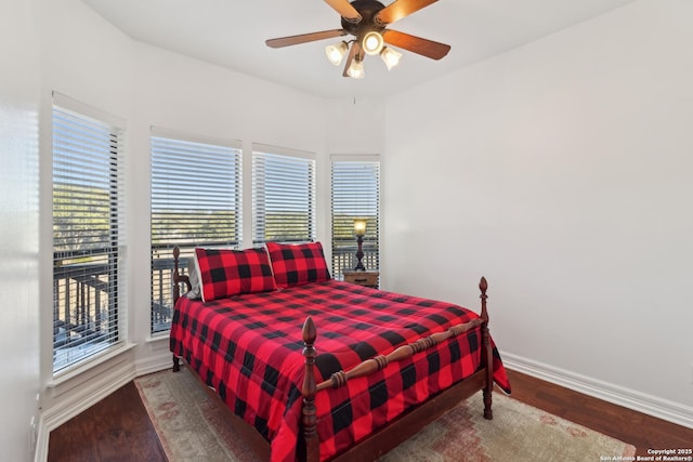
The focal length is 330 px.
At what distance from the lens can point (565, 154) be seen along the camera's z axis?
9.08ft

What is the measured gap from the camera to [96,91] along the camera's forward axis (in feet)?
8.41

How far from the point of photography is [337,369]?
1.50 metres

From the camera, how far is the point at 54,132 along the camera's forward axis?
226 cm

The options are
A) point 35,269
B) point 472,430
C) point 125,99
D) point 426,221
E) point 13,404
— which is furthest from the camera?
point 426,221

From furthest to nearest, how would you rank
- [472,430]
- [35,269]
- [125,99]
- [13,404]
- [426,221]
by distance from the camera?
[426,221] → [125,99] → [472,430] → [35,269] → [13,404]

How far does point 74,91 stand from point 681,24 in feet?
14.0

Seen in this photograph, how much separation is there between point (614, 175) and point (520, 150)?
0.77 metres

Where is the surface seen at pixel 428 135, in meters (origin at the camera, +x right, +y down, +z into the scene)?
(0.95, -1.10, 3.80)

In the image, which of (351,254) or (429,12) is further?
(351,254)

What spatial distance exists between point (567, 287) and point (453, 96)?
86.7 inches

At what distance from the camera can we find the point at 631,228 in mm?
2441

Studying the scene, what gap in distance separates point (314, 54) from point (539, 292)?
3.04 meters

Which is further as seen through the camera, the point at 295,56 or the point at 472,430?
the point at 295,56

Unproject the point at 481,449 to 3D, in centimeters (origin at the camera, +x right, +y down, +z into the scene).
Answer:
(80, 130, 195)

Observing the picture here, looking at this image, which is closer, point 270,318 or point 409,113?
point 270,318

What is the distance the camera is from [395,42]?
2.18m

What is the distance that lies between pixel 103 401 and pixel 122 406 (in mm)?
197

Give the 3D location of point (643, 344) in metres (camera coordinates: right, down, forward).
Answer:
(2.17, 0.83, 2.40)

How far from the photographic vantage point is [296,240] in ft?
13.3

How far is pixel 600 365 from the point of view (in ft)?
8.47

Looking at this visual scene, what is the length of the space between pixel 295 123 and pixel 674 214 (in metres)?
3.57

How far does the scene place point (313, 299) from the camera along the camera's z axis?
275 centimetres
